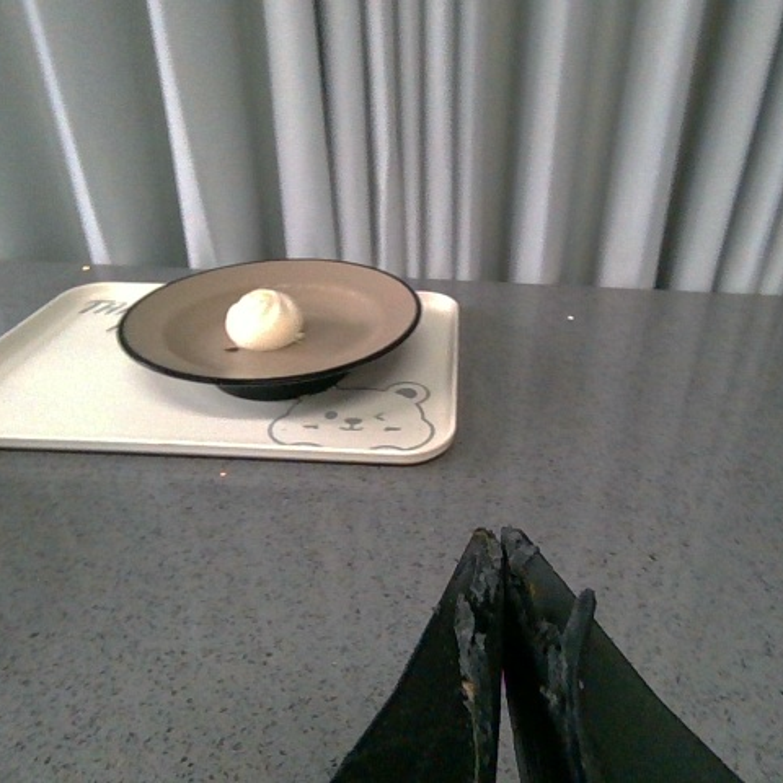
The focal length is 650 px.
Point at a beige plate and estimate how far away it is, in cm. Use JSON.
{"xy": [361, 310], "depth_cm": 54.5}
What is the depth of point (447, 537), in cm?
35.7
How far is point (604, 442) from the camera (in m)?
0.442
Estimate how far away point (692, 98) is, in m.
0.613
